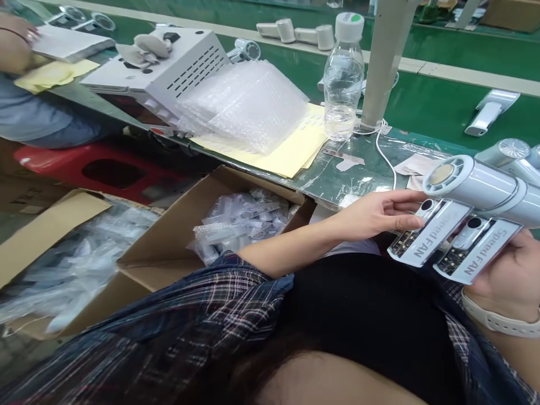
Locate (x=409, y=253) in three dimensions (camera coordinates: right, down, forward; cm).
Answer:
(14.2, 7.3, 14.9)

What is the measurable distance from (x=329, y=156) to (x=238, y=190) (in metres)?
0.69

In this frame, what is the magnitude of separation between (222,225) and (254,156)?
0.58m

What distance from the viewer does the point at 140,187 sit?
1.67 metres

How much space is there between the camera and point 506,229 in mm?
106

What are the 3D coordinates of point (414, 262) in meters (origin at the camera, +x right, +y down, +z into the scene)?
(0.150, 0.087, 0.150)

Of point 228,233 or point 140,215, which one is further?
point 140,215

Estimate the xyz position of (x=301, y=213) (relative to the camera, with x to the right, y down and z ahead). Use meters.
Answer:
(0.108, 0.054, 0.622)

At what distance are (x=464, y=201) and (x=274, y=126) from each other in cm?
40.9

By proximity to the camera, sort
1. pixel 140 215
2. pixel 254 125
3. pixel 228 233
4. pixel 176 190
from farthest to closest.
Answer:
pixel 176 190 → pixel 140 215 → pixel 228 233 → pixel 254 125

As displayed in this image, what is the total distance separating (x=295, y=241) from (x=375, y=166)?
254 mm

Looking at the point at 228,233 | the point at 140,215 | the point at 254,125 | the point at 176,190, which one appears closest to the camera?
the point at 254,125

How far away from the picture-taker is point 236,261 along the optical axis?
0.969 ft

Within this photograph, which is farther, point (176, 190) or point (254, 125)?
point (176, 190)

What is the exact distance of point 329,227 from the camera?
20.2 centimetres

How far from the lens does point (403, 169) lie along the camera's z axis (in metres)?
0.29

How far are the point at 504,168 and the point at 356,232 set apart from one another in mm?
345

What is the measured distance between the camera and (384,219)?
0.16 meters

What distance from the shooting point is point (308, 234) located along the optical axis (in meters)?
0.23

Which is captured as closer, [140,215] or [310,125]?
[310,125]

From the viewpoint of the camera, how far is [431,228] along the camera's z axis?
0.437 feet

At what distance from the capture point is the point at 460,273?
0.13 meters

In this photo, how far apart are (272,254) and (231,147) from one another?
0.33 metres
